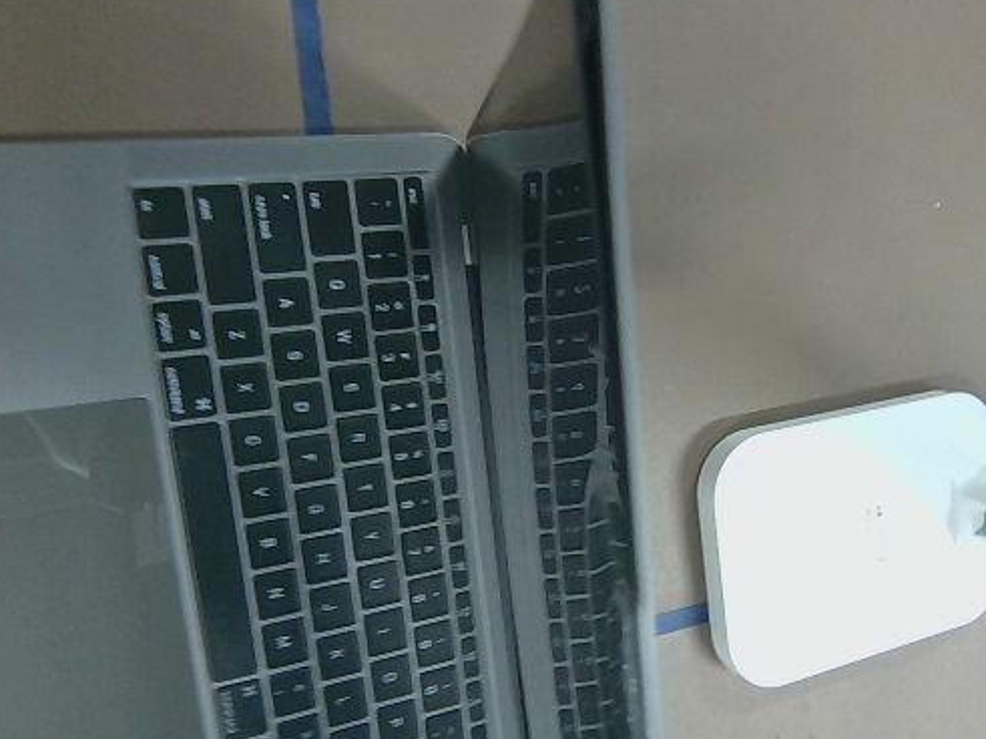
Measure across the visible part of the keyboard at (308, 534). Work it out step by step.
True size: about 10.1 cm
Edges: (190, 549), (461, 515)
Size in the image = sqrt((461 - 190)^2 + (549 - 515)^2) = 273 px
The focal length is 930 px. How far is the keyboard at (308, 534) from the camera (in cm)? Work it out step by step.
Depth = focal length * true size / size in the image = 930 * 10.1 / 273 = 34.4 cm
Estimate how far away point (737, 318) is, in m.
0.425
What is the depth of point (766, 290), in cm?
43.0
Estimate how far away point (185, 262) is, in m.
0.325
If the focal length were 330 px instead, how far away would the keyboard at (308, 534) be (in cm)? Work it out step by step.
Depth = focal length * true size / size in the image = 330 * 10.1 / 273 = 12.2 cm
